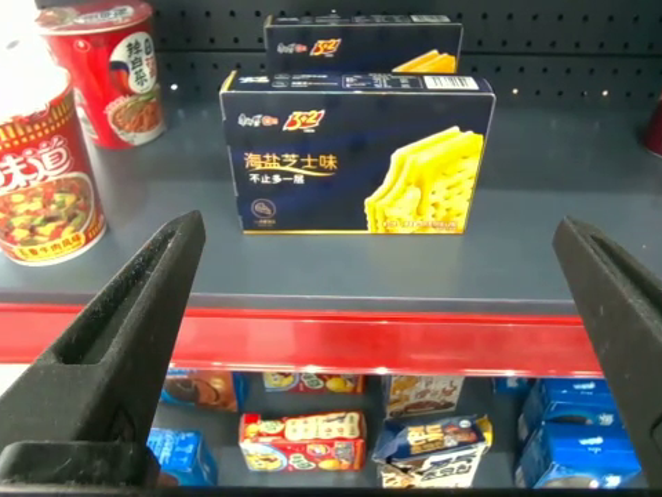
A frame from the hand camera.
<question>What distance is there between the large noodle cup at pixel <4, 152> and the small noodle cup at pixel <109, 69>? (Unit: centimeters)</question>
<answer>18 cm.</answer>
<question>What distance is there between point <430, 438> and point <6, 87>? (Unit: centimeters)</question>
<answer>47 cm.</answer>
<question>What distance is there between point <424, 35> and point <306, 144>? (Unit: centimeters)</question>
<answer>18 cm.</answer>
<question>What distance is there between point <138, 58> and point <320, 129>? (Unit: centimeters)</question>
<answer>22 cm.</answer>
<question>Under 12 cm from the camera, point <6, 87>? Return a boolean.</question>
<answer>False</answer>
<question>depth of the large noodle cup at pixel <4, 152>
(Unit: centimeters)</question>
<answer>24 cm.</answer>
